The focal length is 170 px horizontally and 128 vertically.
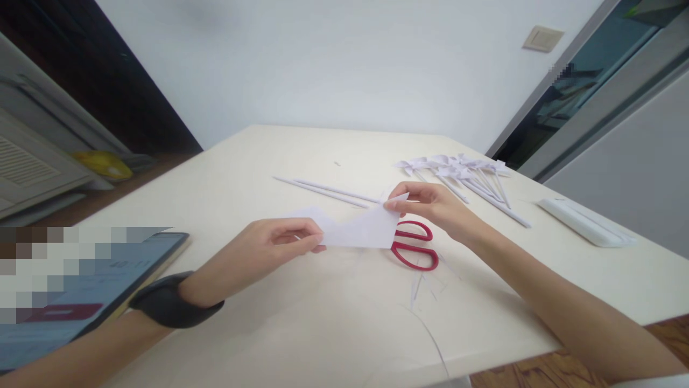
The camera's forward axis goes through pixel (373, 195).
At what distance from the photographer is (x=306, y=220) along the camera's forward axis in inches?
7.16

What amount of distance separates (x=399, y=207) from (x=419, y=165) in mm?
368

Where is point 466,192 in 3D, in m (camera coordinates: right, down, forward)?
(0.232, -0.009, 0.426)

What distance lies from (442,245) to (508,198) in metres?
0.287

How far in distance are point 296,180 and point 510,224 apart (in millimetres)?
470

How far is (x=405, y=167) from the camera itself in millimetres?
502

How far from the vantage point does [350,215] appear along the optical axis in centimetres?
30.7

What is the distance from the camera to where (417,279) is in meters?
0.224

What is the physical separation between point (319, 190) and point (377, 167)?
202 mm

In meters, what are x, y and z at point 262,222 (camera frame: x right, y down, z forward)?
(-0.103, 0.034, 0.159)

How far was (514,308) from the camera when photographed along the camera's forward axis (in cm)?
20.1

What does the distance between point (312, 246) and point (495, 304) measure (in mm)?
235

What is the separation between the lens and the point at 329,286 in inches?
8.11

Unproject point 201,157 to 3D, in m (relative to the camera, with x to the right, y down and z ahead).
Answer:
(-0.460, -0.135, 0.457)

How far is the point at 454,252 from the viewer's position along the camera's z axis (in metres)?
0.266

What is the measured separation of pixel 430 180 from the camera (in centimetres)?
47.0

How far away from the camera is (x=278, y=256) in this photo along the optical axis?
0.139 m
